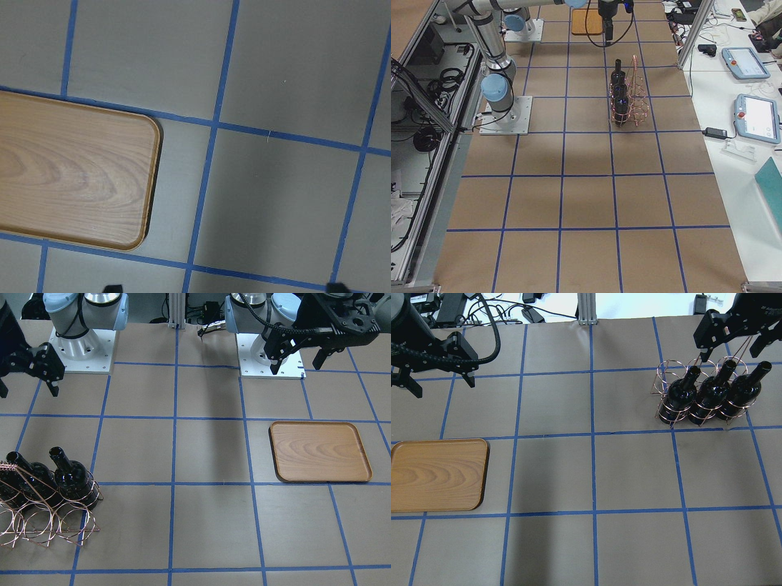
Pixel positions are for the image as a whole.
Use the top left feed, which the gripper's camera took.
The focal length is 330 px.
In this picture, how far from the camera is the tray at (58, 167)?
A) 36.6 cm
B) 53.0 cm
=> B
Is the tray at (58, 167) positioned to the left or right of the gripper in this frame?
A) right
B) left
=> B
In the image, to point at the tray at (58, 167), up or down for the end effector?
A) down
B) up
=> B
